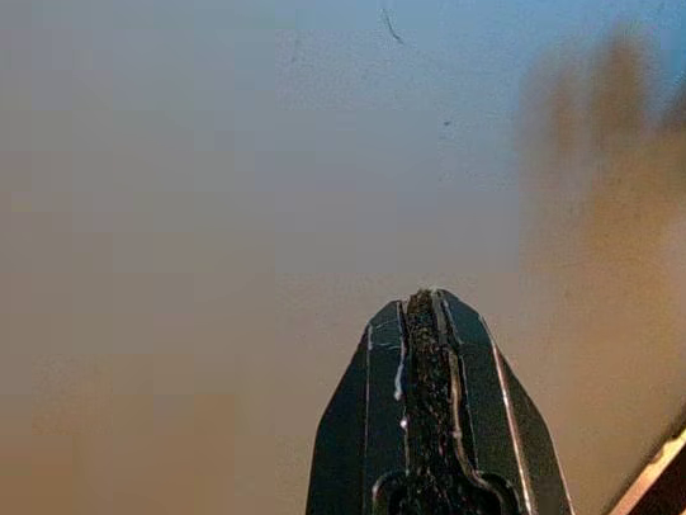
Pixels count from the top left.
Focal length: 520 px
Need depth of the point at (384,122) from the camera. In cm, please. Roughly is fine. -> 26cm, roughly.
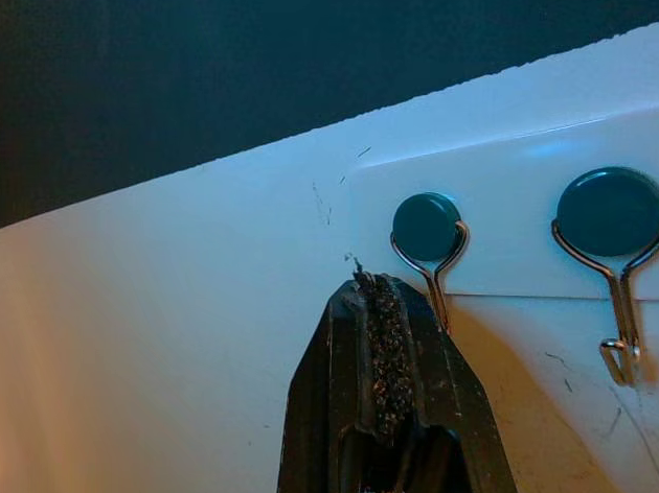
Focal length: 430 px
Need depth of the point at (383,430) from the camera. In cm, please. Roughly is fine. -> 7cm, roughly.
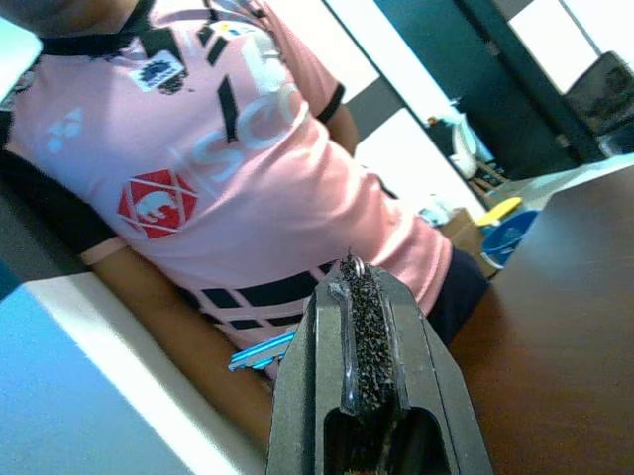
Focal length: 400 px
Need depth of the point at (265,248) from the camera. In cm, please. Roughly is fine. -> 48cm, roughly.
